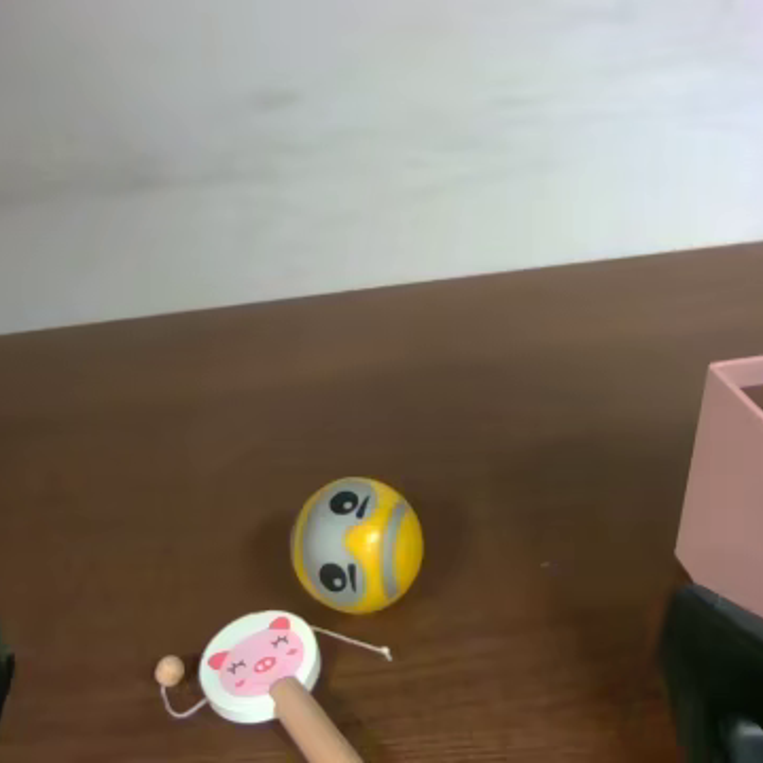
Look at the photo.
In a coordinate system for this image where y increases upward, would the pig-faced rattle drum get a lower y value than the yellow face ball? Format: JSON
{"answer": "yes"}
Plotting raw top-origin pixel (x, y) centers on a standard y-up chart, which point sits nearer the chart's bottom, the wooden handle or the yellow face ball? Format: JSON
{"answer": "the yellow face ball"}
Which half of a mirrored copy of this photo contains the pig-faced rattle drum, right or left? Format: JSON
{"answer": "right"}
